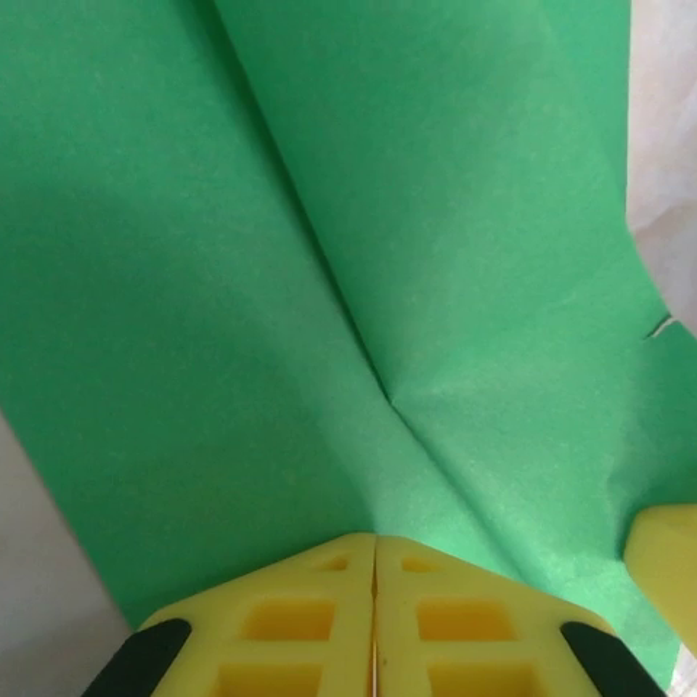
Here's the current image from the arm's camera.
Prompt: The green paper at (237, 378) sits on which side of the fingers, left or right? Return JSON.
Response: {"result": "left"}

